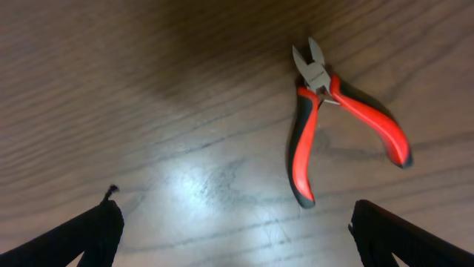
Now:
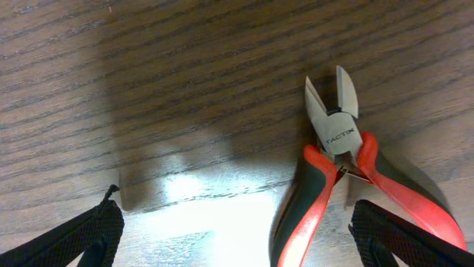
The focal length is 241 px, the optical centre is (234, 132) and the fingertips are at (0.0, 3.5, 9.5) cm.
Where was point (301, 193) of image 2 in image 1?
[300, 117]
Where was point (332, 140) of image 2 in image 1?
[312, 80]
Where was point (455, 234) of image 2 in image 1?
[404, 140]
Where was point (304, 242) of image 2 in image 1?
[306, 148]
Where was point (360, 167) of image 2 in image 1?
[332, 94]
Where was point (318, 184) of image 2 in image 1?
[308, 107]
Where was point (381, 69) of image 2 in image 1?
[336, 38]
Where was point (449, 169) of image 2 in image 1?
[389, 95]
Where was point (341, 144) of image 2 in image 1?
[318, 82]
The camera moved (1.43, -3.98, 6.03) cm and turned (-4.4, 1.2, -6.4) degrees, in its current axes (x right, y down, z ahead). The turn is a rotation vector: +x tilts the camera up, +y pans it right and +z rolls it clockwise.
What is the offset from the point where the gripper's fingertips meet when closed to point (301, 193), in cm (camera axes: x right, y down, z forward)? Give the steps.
In image 1: (300, 117)
Lens distortion: small
With the camera's turn undone = (300, 117) rotated by (4.4, -1.2, 6.4) degrees = (297, 106)
Disparity in y = 106 − 193 = -87 px
Pixels from centre = 106 − 132 = -26 px
Depth = (focal length × move down − pixels from centre × move ahead) ÷ disparity = (241 × (-3.98) − (-26) × 6.03) ÷ (-87) = (-959.18 − (-156.78)) ÷ (-87) = -802.4 ÷ (-87) = 9.2 cm
Right of the camera = (x − centre x) × depth ÷ focal length = (301 − 234) × 9.2 ÷ 241 = 2.6 cm
Down from the camera = (y − centre y) × depth ÷ focal length = (193 − 132) × 9.2 ÷ 241 = 2.3 cm
Offset = (right, down, depth) − fingertips = (2.6, 2.3, 9.2) − (0.0, 3.5, 9.5) = (2.6, -1.2, -0.3) cm
Would the fingertips close on that exact spot? maybe
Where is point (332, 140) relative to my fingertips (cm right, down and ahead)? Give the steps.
In image 1: (312, 80)
Lens distortion: small
With the camera's turn undone = (312, 80) rotated by (4.4, -1.2, 6.4) degrees = (314, 70)
Disparity in y = 70 − 140 = -70 px
Pixels from centre = 70 − 132 = -62 px
Depth = (focal length × move down − pixels from centre × move ahead) ÷ disparity = (241 × (-3.98) − (-62) × 6.03) ÷ (-70) = (-959.18 − (-373.86)) ÷ (-70) = -585.32 ÷ (-70) = 8.4 cm
Right of the camera = (x − centre x) × depth ÷ focal length = (332 − 234) × 8.4 ÷ 241 = 3.4 cm
Down from the camera = (y − centre y) × depth ÷ focal length = (140 − 132) × 8.4 ÷ 241 = 0.3 cm
Offset = (right, down, depth) − fingertips = (3.4, 0.3, 8.4) − (0.0, 3.5, 9.5) = (3.4, -3.2, -1.1) cm
Would the fingertips close on that exact spot? no
